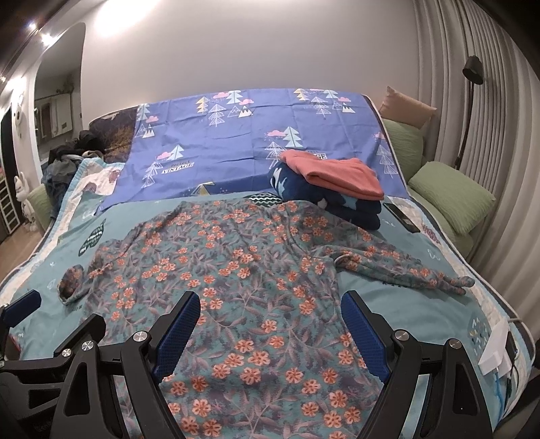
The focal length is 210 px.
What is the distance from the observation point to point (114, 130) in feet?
2.933

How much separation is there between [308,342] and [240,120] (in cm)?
107.6

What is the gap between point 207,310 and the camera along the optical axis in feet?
0.795

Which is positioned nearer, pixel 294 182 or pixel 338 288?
pixel 338 288

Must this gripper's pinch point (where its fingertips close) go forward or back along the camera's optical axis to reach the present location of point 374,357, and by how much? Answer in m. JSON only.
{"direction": "back", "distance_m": 0.060}

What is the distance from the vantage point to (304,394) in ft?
0.532

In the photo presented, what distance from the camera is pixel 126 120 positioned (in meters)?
0.904

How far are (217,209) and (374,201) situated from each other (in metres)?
0.349

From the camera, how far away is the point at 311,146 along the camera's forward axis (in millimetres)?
915

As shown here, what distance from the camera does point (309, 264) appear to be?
31.7 cm

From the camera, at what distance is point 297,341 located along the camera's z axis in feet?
0.703

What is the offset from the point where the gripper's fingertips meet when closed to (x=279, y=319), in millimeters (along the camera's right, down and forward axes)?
(7, 62, 111)

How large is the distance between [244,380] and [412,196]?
112.3cm

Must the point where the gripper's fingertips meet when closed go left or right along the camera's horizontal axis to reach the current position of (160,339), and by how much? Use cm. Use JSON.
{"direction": "left", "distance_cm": 4.7}

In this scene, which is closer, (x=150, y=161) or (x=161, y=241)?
(x=161, y=241)

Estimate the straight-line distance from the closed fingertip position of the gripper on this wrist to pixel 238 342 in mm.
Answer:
121

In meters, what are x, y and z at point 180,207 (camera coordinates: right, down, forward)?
(-0.223, -0.073, 0.465)

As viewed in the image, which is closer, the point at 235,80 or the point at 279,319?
the point at 279,319

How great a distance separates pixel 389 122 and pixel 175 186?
1.261 meters

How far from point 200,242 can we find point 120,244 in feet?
0.662

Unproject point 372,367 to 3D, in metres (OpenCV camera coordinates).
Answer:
(0.042, 0.055, 0.068)

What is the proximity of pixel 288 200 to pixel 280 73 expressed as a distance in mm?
1105

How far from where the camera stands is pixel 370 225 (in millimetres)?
416

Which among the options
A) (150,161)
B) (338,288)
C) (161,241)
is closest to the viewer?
(338,288)

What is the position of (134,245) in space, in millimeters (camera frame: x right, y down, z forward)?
(-274, 15, 346)

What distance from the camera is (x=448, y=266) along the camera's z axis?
39.1 cm

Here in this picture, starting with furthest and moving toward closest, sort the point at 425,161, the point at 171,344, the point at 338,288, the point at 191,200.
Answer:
the point at 425,161, the point at 191,200, the point at 338,288, the point at 171,344
